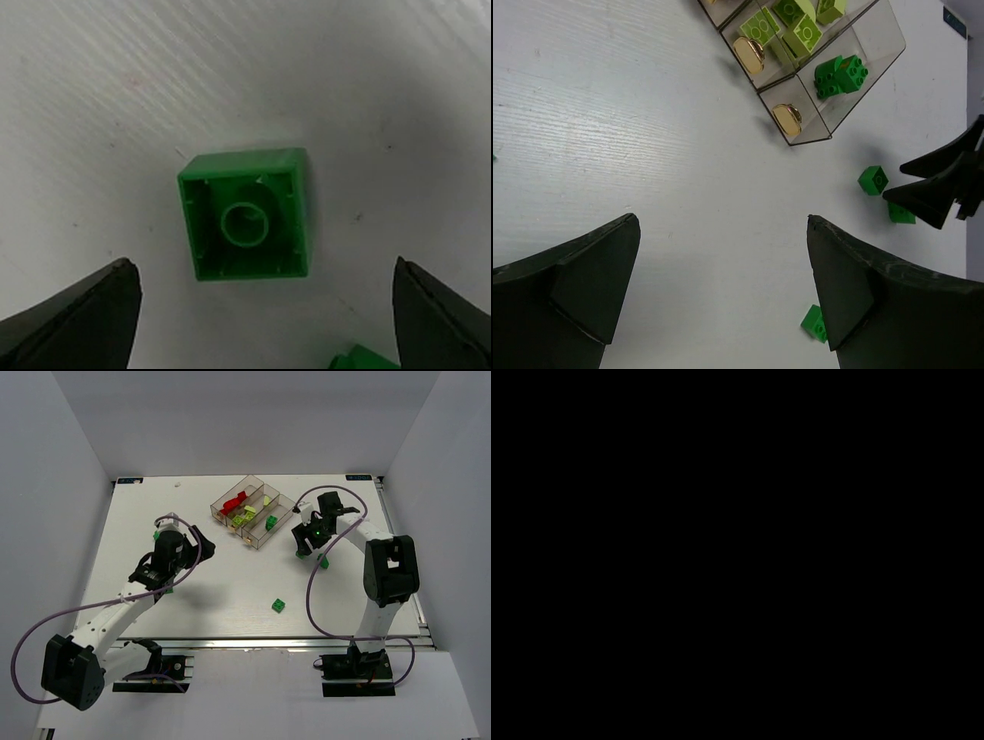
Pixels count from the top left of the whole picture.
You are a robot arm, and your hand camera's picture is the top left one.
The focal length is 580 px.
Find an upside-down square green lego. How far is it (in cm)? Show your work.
Position in the image: (247, 215)
Edge pixels: (241, 152), (248, 277)
Span in the image = sqrt((248 - 241)**2 + (277 - 152)**2) = 125 px
Real span ~ 3.4 cm
Depth = focal length * real span / span in the image = 580 * 3.4 / 125 = 15.8 cm
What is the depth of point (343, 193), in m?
0.172
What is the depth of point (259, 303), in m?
0.190
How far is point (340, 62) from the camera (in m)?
0.158
